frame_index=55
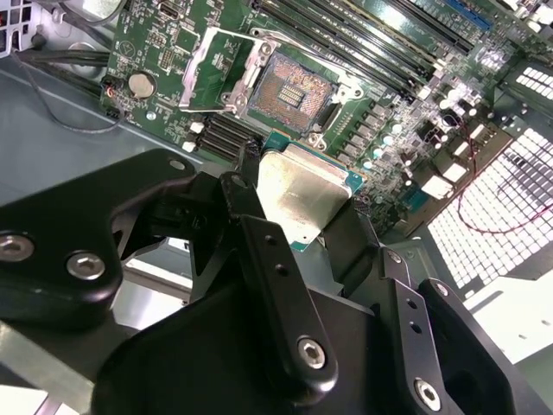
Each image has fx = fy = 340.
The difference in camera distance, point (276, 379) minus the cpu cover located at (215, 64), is -21 centimetres.
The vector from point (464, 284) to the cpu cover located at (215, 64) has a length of 26 centimetres.
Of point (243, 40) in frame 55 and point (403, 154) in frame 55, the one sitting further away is point (403, 154) in frame 55.
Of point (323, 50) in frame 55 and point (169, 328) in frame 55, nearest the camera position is point (169, 328) in frame 55.
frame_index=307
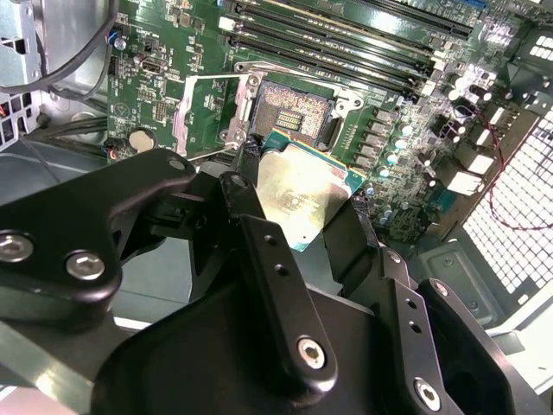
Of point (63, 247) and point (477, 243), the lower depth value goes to point (63, 247).
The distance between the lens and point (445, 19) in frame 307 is 23 centimetres.
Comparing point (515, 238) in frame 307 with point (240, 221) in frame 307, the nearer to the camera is point (240, 221) in frame 307.
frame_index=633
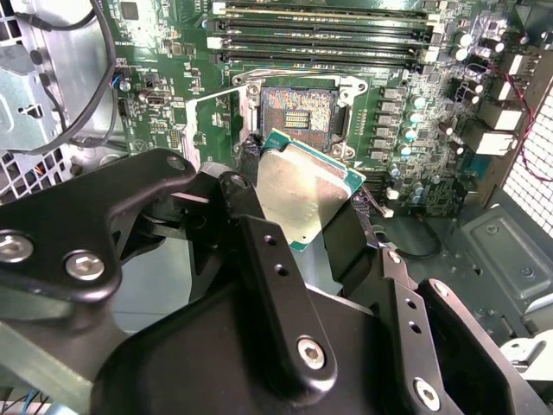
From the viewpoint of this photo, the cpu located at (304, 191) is 14 centimetres away.
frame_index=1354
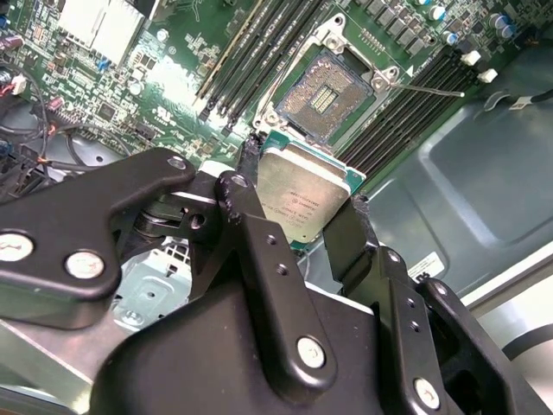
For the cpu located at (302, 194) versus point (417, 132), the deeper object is point (417, 132).
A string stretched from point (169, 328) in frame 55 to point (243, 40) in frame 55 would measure 25 centimetres.
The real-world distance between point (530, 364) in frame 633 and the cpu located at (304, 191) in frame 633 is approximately 19 centimetres.
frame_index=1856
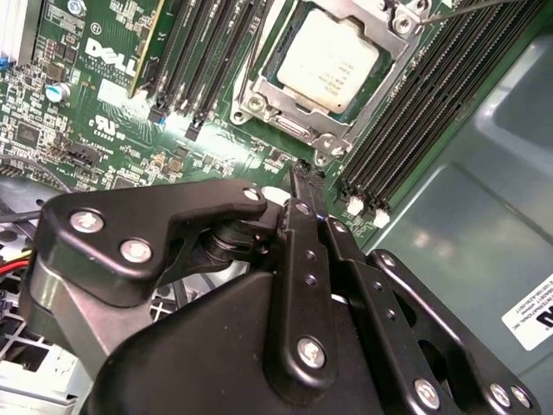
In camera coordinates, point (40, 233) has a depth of 7 centimetres.
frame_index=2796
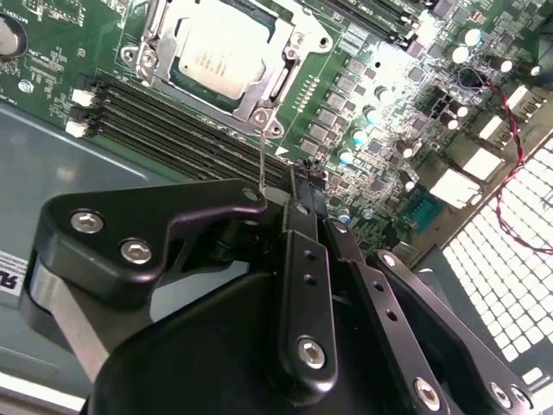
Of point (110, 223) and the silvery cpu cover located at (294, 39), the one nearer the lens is point (110, 223).
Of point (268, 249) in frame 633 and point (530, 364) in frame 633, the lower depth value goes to point (268, 249) in frame 633.
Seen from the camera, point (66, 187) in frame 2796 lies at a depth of 18 centimetres.
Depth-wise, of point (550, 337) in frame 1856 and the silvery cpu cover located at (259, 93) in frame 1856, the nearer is point (550, 337) in frame 1856.
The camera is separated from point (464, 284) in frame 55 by 25 centimetres.
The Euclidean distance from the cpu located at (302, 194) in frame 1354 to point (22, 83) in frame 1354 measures 25 centimetres.
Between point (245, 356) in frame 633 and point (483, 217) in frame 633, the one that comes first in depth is point (245, 356) in frame 633.
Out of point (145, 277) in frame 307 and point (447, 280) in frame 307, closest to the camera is point (145, 277) in frame 307.
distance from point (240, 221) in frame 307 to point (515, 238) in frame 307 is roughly 23 centimetres
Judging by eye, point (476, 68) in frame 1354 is 24 centimetres from the camera.
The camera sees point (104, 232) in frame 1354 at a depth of 7 centimetres.
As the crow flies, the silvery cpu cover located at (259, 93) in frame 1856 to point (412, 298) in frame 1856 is 13 centimetres.
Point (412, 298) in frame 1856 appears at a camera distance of 11 centimetres.
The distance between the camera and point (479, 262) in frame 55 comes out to 25 centimetres.
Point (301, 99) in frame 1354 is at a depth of 26 centimetres.
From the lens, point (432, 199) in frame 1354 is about 25 centimetres away.
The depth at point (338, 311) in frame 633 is 9 centimetres.
